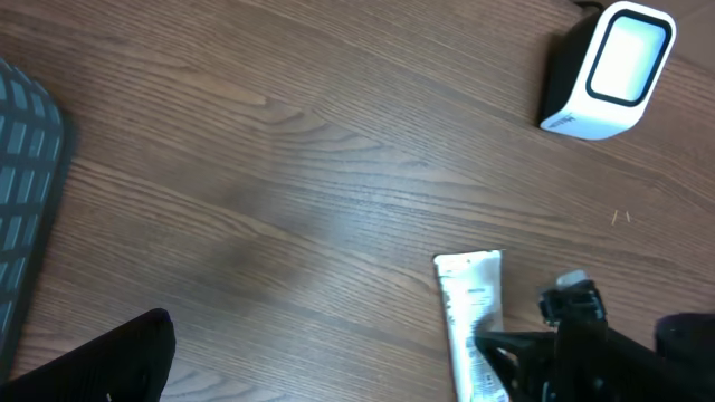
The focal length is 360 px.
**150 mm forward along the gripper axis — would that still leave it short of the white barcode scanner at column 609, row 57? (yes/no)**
yes

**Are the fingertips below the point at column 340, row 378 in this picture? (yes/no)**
no

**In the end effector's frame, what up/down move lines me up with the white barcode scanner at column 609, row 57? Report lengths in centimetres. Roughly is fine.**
4 up

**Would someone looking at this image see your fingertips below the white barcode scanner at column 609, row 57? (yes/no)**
yes

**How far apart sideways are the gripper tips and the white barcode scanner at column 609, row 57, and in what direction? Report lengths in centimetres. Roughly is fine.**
25 right

